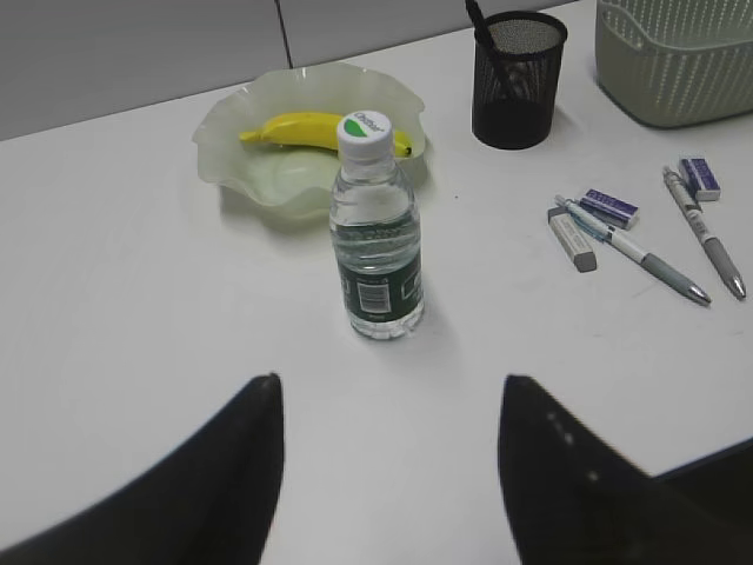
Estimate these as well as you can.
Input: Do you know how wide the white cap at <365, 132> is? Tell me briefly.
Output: Close to 30 millimetres.
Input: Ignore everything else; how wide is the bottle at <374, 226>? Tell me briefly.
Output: That'd be about 54 millimetres.
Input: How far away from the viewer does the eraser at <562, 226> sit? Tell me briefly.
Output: Close to 479 millimetres.
